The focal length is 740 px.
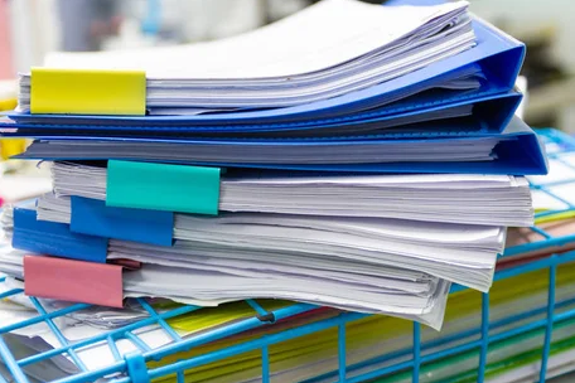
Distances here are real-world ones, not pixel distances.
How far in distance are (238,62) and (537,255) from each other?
266mm

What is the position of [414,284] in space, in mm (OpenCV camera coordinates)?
(79, 58, 467)

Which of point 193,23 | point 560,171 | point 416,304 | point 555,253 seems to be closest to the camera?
point 416,304

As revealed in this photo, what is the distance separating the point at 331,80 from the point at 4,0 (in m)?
1.33

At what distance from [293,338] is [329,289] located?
0.15 feet

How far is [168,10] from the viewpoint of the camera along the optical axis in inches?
84.9

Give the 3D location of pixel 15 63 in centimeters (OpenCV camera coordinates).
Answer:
(-60, -28, 162)

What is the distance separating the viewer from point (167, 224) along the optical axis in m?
0.49

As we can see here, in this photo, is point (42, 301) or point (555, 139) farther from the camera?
point (555, 139)

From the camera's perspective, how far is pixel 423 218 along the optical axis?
471mm

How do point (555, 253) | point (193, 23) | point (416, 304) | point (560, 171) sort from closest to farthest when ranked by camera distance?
point (416, 304), point (555, 253), point (560, 171), point (193, 23)

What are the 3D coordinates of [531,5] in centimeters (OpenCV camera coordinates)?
(81, -62, 245)

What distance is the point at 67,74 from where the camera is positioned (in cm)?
48

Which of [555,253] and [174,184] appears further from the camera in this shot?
[555,253]

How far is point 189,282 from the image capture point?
493mm

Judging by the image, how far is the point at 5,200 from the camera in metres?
0.76

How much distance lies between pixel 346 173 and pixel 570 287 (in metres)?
0.24

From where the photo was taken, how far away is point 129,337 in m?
0.46

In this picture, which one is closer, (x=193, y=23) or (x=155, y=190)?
(x=155, y=190)

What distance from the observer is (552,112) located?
2060mm

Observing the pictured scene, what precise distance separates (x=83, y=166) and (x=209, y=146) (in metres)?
0.09

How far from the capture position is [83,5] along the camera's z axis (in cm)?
196

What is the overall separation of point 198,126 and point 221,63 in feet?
0.27
